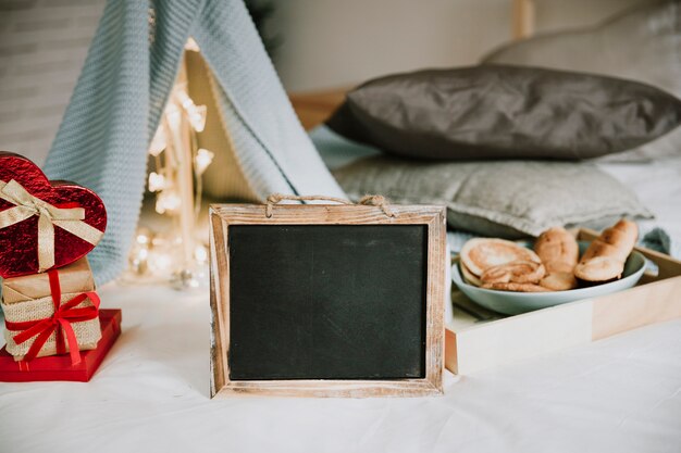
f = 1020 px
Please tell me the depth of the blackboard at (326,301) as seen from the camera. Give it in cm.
Roughly 110 cm
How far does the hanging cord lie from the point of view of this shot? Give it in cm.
Roughly 109 cm
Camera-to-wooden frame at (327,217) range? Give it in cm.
Roughly 109 cm
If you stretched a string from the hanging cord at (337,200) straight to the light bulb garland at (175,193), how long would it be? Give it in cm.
Roughly 39 cm
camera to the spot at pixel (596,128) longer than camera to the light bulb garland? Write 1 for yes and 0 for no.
1
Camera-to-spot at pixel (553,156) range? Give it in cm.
Roughly 164 cm
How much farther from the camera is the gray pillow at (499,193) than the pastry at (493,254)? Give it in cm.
Roughly 20 cm
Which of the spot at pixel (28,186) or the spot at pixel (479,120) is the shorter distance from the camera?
The spot at pixel (28,186)
